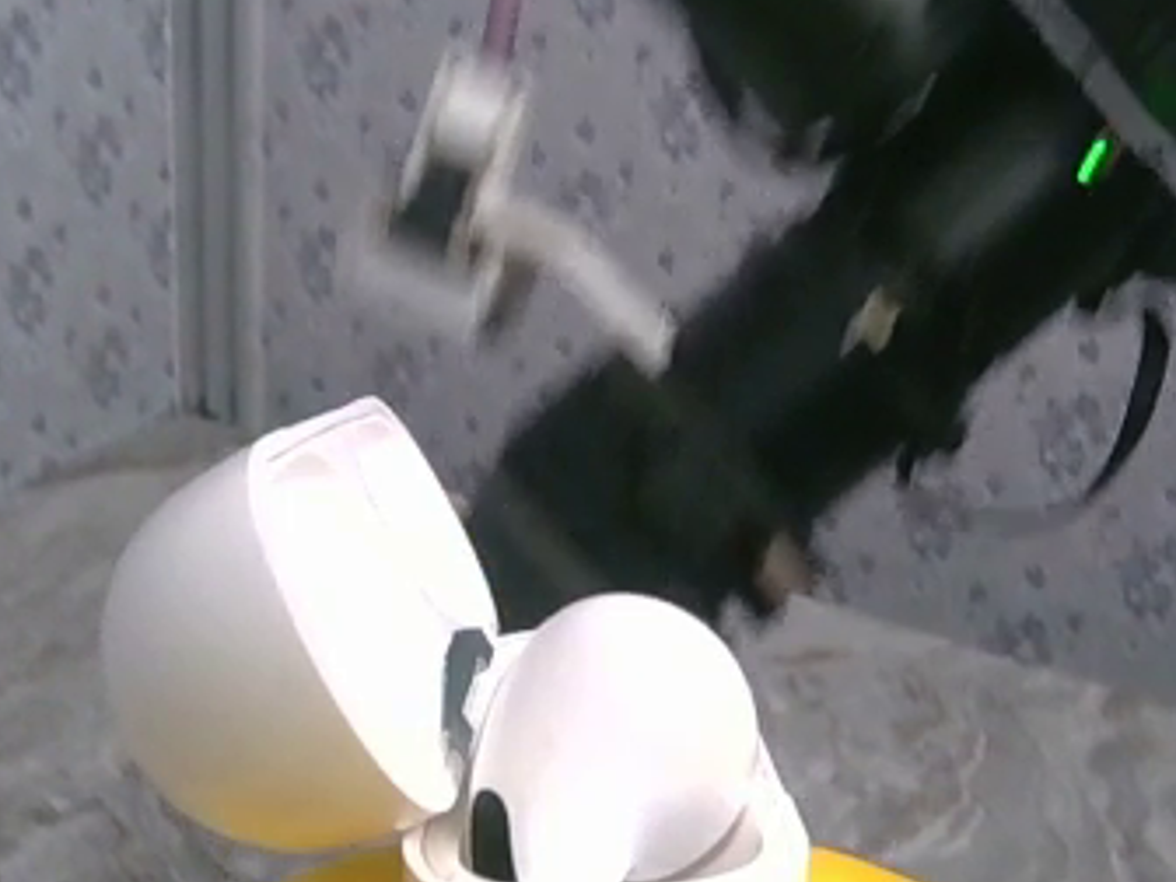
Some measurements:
<question>As a shutter curtain closes across the frame starting from the right, which is hidden last, the white earbud at (617, 750) or the round lid at (292, 596)?</question>
<answer>the round lid</answer>
<question>Taking x as the pixel column, increasing rightward, which object would argmin over x return: the white earbud at (617, 750) or the round lid at (292, 596)?</question>
<answer>the round lid</answer>
